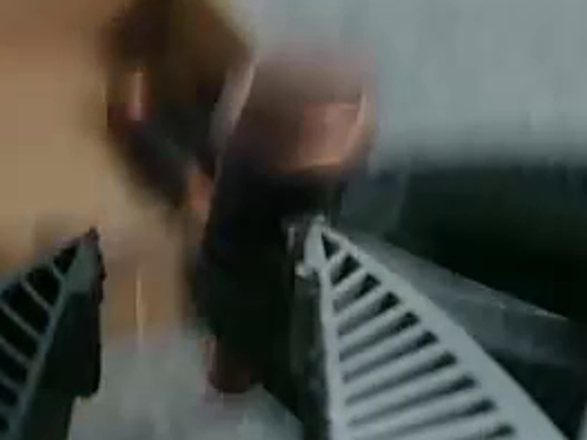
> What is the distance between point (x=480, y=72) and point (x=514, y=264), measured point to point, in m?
0.312 m.
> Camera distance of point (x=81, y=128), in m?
0.374 m.
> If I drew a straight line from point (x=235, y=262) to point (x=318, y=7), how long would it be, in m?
0.350 m.
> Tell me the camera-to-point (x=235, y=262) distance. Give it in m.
0.149 m.
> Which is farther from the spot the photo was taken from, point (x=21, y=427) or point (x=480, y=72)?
Point (x=480, y=72).
